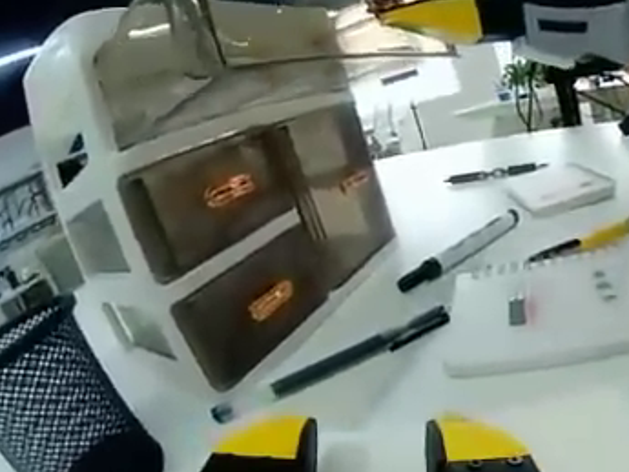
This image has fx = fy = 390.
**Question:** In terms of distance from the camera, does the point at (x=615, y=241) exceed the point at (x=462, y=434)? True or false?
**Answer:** True.

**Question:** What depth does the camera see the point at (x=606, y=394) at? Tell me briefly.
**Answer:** About 111 mm from the camera.

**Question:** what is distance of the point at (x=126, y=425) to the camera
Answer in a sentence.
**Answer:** I'd estimate 163 mm.

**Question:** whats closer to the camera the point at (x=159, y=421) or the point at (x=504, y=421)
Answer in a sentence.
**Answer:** The point at (x=504, y=421) sits closer.

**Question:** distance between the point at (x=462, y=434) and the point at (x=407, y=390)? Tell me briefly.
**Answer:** approx 84 mm

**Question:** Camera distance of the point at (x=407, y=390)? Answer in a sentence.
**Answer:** I'd estimate 170 mm.

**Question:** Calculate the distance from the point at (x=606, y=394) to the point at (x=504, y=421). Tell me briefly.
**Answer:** About 44 mm apart.

